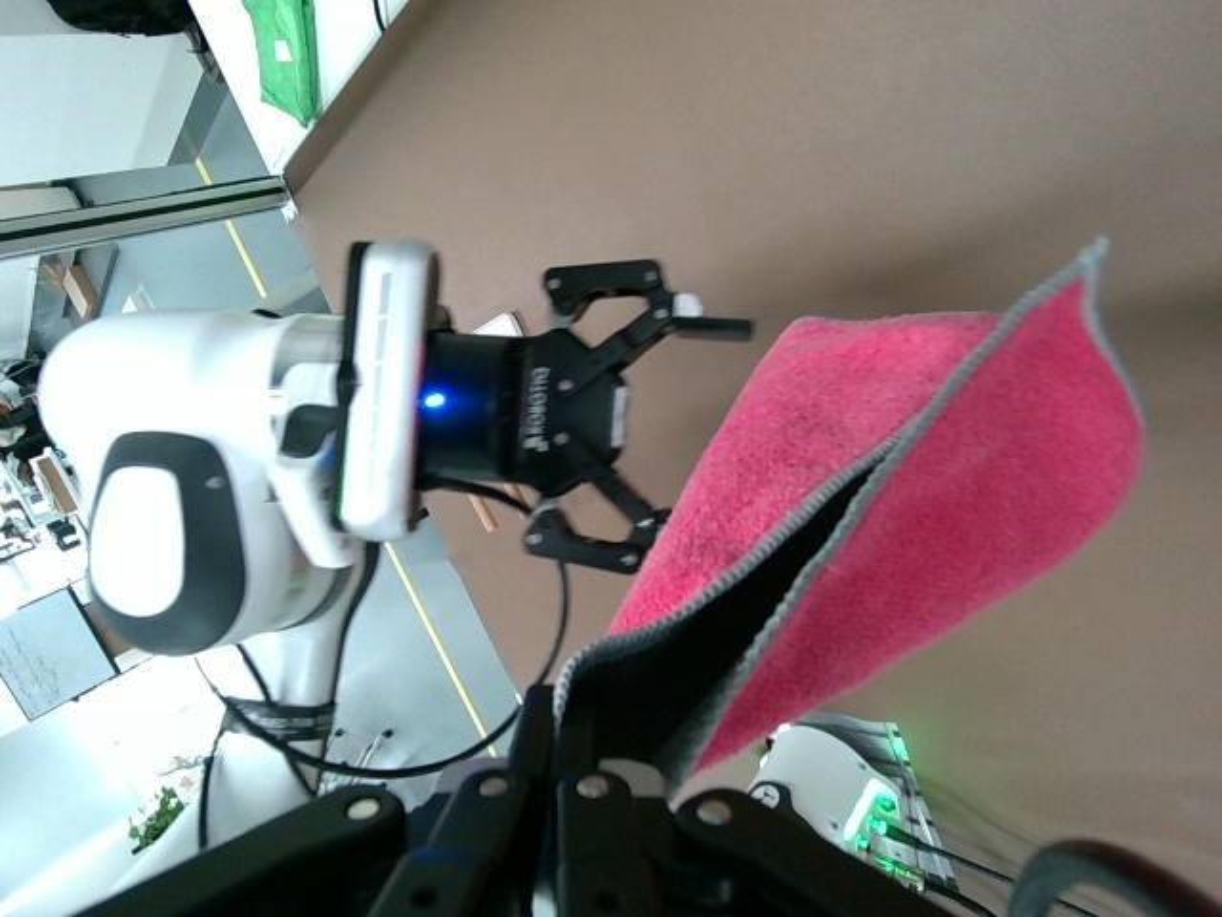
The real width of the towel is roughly 0.09 metres.
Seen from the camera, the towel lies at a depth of 0.18 metres.
